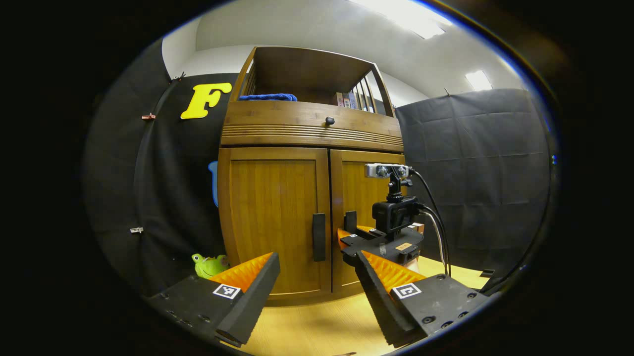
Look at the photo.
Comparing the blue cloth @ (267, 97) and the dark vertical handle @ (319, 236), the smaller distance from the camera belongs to the dark vertical handle.
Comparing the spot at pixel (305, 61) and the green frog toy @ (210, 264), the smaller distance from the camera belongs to the green frog toy @ (210, 264).
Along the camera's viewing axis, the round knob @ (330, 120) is 15.9 in out.
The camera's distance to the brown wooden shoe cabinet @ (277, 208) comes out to 14.8 in.
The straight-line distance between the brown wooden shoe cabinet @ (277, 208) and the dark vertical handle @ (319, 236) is 5.2 in.
